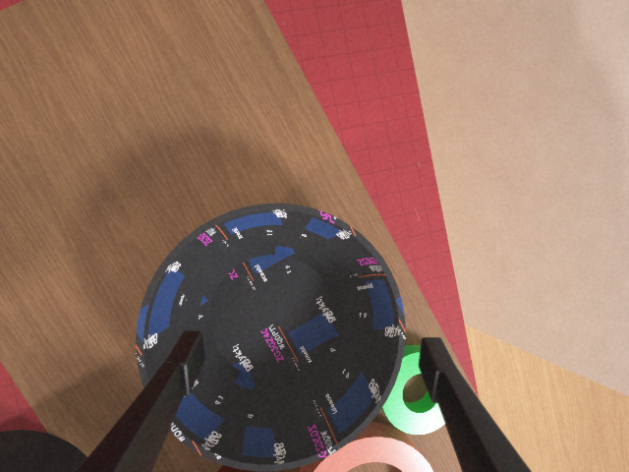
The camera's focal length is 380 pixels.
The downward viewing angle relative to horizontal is 81°.
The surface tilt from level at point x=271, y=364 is 0°.
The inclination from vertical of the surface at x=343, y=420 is 18°.
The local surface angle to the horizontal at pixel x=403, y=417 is 0°.
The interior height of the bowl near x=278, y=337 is 6.0 cm.
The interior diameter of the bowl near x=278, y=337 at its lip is 16.1 cm.
